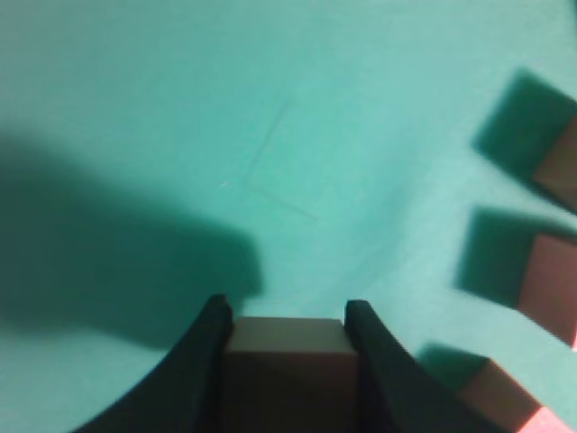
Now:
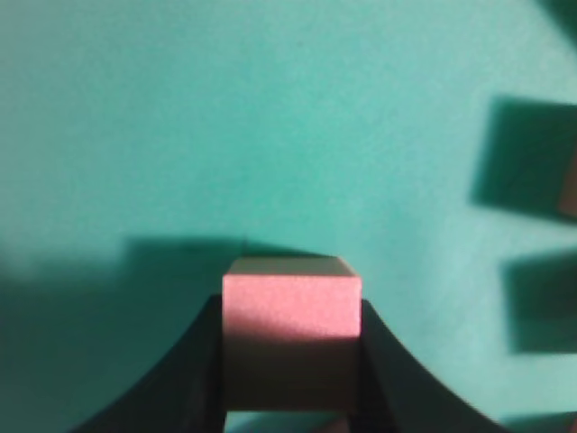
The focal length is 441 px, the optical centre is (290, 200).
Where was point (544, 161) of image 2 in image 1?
[533, 137]
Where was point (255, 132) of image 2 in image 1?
[328, 22]
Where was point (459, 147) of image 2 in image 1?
[477, 100]
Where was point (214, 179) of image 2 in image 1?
[279, 47]
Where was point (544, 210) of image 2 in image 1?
[521, 177]
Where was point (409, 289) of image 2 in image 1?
[398, 202]
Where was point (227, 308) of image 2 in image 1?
moved
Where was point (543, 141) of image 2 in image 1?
[538, 121]
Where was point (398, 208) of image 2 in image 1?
[414, 132]
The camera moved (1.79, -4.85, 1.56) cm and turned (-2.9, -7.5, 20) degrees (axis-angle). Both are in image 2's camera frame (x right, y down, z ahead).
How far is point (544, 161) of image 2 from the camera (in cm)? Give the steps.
Same point in image 1: (533, 137)
Lens distortion: small
Corrected for the turn = (533, 137) rotated by (2.9, 7.5, -20) degrees = (572, 10)
Parallax in y = 10 - 161 = -151 px
Pixels from centre = 10 - 200 = -190 px
Depth = (focal length * move down - pixels from centre * move ahead) / parallax = (441 * (-4.85) - (-190) * 1.56) / (-151) = (-2138.85 - (-296.4)) / (-151) = -1842.45 / (-151) = 12.2 cm
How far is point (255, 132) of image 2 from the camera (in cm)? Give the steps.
Same point in image 1: (328, 22)
Lens distortion: small
Corrected for the turn = (328, 22) rotated by (2.9, 7.5, -20) degrees = (318, -19)
Parallax in y = -19 - 132 = -151 px
Pixels from centre = -19 - 200 = -219 px
Depth = (focal length * move down - pixels from centre * move ahead) / parallax = (441 * (-4.85) - (-219) * 1.56) / (-151) = (-2138.85 - (-341.64)) / (-151) = -1797.21 / (-151) = 11.9 cm
